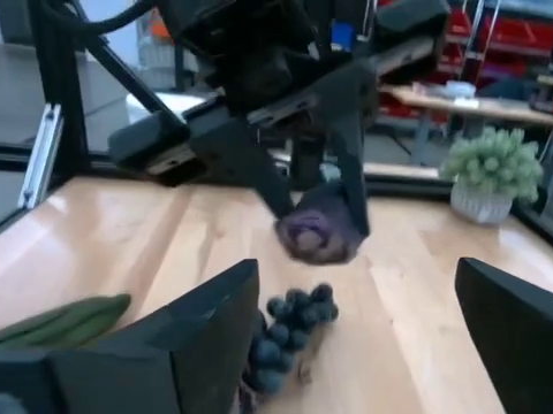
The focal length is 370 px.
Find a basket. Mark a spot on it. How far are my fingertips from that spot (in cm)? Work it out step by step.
Where the fingertips would meet: pixel (356, 272), depth ~ 10.9 cm
Basket: pixel (482, 207), depth ~ 56.3 cm
Ahead = object depth - fingertip depth = 56.3 - 10.9 = 45.4 cm
Right of the fingertips ~ 23.4 cm
Down from the fingertips ~ -2.1 cm
Distance = sqrt(ahead**2 + right**2 + down**2) = sqrt(45.4**2 + 23.4**2 + (-2.1)**2) = 51.1 cm
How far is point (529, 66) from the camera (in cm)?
403.9
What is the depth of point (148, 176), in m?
0.214
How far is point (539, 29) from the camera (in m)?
3.923
